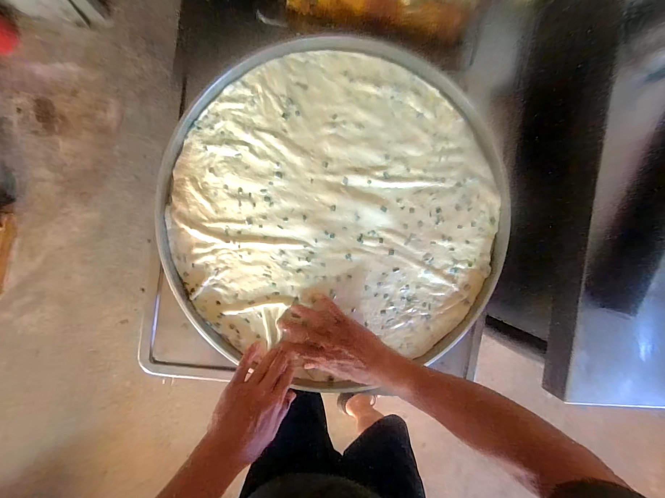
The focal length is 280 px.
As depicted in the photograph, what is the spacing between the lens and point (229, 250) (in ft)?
1.520

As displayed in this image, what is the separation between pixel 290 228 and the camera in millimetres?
473

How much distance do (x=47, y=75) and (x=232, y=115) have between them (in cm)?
111.4

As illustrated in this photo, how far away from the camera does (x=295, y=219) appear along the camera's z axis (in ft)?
1.554

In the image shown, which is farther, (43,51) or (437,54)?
(43,51)

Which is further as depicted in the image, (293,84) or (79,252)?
(79,252)

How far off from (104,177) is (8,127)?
34.0 centimetres

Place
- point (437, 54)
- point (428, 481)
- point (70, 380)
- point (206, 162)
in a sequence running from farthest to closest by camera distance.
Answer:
point (428, 481)
point (70, 380)
point (437, 54)
point (206, 162)

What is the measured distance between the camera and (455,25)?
0.461 m

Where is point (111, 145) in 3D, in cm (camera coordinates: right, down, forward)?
(-84.1, -39.4, 108.0)

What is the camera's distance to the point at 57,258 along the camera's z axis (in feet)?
3.524

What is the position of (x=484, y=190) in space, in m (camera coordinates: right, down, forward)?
(0.272, -0.105, 0.508)

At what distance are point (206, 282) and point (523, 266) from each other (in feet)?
2.050

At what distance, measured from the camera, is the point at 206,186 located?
0.453 metres

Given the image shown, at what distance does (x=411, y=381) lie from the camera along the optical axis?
402 millimetres

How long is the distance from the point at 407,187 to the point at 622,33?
41.7 cm

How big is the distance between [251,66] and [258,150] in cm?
13.2

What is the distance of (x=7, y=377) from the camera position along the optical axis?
1.159 m

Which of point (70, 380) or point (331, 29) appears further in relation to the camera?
point (70, 380)

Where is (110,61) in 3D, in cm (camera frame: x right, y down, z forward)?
(-83.1, -70.3, 106.4)

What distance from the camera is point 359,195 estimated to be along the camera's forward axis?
48.2cm

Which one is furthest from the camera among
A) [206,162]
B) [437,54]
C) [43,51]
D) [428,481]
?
[428,481]

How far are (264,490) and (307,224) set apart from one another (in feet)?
1.403
